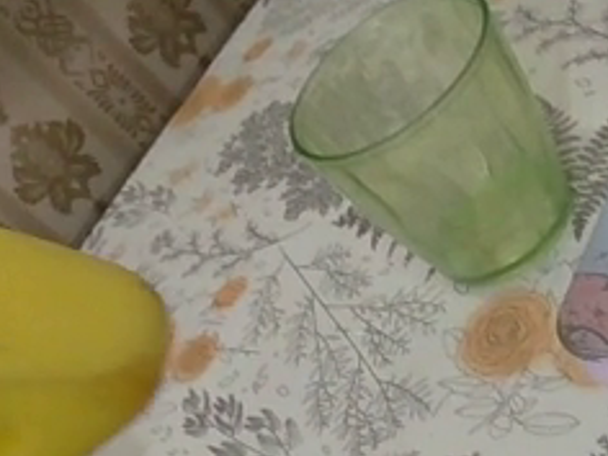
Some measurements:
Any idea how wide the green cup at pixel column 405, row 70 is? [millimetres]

73 mm

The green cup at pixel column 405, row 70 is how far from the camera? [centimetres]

38.2 cm

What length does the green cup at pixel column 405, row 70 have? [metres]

0.109 m

